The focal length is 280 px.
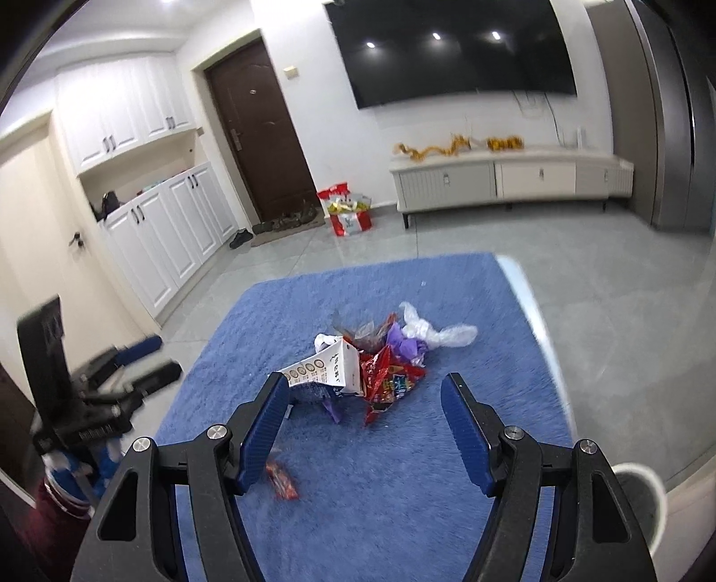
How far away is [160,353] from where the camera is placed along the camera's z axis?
140.8 centimetres

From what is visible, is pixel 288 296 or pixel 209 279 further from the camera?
pixel 209 279

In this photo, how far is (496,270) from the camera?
41.3 centimetres

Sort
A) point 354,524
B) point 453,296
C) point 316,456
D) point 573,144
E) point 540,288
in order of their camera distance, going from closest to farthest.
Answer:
1. point 354,524
2. point 316,456
3. point 453,296
4. point 540,288
5. point 573,144

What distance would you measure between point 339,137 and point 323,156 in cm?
19.0

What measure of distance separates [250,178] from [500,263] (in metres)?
2.82

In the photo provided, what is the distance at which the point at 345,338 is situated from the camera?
1.002ft

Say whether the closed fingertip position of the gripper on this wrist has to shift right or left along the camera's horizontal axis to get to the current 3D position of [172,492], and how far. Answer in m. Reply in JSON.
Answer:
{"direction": "left", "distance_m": 0.068}

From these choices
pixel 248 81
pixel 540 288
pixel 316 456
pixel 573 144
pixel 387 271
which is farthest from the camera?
pixel 248 81

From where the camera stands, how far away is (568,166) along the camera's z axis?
120.9 cm

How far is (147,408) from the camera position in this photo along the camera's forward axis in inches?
41.97

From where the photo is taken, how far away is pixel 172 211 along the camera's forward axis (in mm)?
1795

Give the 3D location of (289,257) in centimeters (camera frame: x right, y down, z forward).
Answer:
(-52.5, -34.2, 188.9)

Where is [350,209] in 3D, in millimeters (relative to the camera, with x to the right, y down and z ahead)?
(-89, -633, 1753)

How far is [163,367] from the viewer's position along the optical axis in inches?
6.57

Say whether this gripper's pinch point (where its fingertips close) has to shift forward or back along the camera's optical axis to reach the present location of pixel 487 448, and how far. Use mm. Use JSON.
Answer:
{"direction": "back", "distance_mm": 59}

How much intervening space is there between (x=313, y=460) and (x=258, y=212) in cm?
295.9

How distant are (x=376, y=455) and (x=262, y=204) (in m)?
2.94

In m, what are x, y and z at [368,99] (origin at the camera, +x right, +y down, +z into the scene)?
(0.030, -1.286, 1.373)

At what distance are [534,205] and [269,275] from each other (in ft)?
6.20

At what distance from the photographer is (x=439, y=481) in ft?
0.69

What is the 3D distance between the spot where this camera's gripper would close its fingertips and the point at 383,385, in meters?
0.16

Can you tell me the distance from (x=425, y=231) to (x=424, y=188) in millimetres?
269

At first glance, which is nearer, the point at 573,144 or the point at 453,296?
the point at 453,296

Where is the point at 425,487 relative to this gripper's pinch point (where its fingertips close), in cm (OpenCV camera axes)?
(5.5, 12.9, 7.9)

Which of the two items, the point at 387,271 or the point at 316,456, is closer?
the point at 316,456

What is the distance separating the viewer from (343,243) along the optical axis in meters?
1.80
